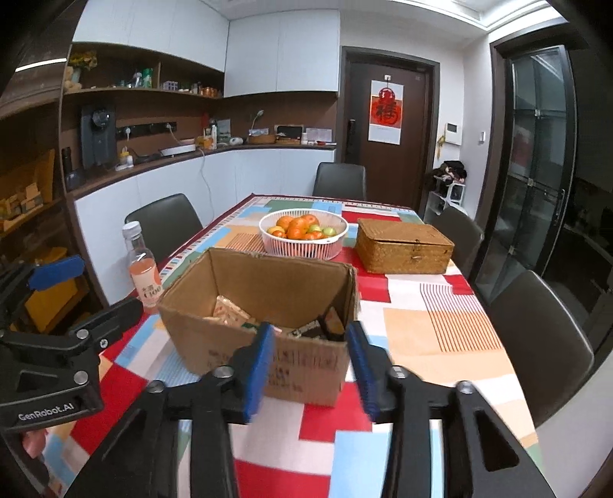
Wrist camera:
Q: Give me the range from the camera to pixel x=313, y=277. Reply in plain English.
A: Pixel x=313, y=277 has a depth from the camera of 345 millimeters.
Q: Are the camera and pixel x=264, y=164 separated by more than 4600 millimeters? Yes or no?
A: no
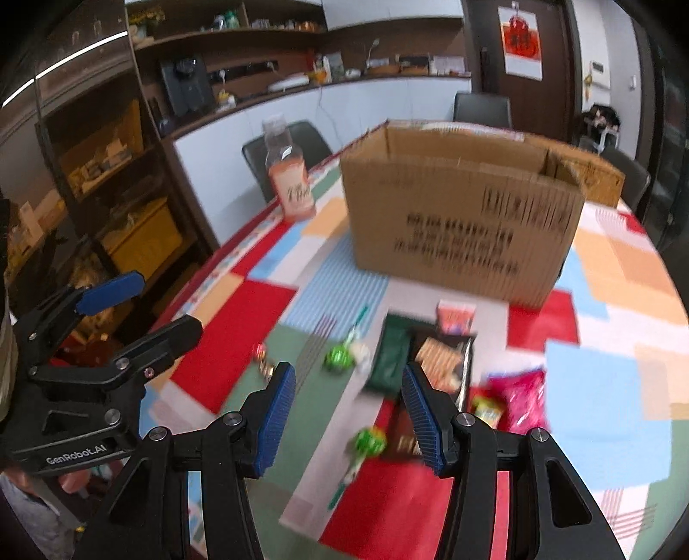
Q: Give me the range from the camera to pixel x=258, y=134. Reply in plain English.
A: Pixel x=258, y=134 has a depth from the camera of 1003 millimeters.
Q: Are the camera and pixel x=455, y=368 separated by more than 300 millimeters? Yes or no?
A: no
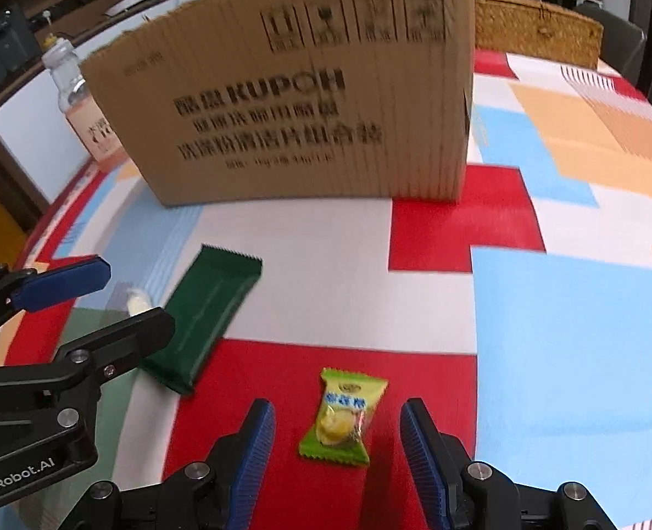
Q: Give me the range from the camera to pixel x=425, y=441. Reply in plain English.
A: Pixel x=425, y=441 has a depth from the camera of 78 millimeters.
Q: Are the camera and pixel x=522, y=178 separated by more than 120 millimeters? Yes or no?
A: yes
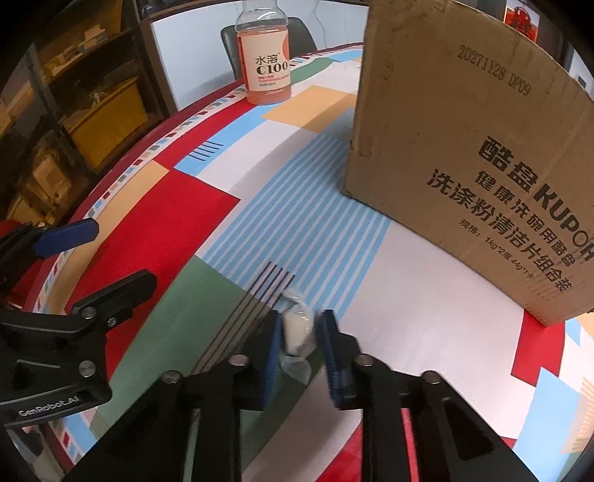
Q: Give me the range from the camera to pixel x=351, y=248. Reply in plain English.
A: Pixel x=351, y=248 has a depth from the camera of 148 millimeters.
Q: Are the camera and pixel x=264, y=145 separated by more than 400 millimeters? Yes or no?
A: no
